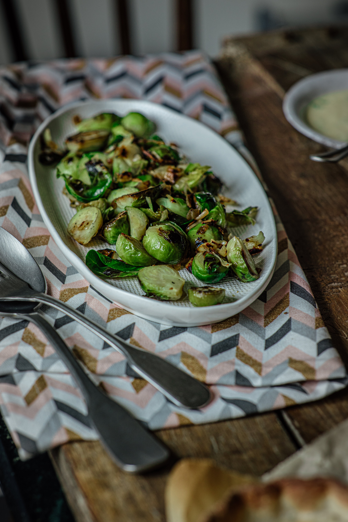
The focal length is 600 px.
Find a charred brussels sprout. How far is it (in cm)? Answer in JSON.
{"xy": [161, 282], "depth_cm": 45.6}
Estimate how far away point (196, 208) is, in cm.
53.2
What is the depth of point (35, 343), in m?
0.444
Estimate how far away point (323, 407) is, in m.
0.420
